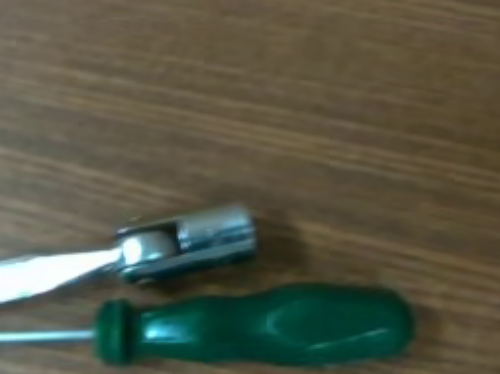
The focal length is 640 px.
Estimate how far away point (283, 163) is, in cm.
17.3
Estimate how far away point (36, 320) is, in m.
0.161
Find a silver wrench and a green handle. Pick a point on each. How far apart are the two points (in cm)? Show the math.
Silver wrench: at (179, 243), depth ≈ 15.1 cm
Green handle: at (297, 326), depth ≈ 14.9 cm
Gap across the image ≈ 3.4 cm
Depth gap = 15.1 − 14.9 = 0.2 cm
Distance = √(gap across the image² + depth gap²) = √(3.4² + 0.2²) = 3.4 cm
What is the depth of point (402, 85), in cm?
18.0
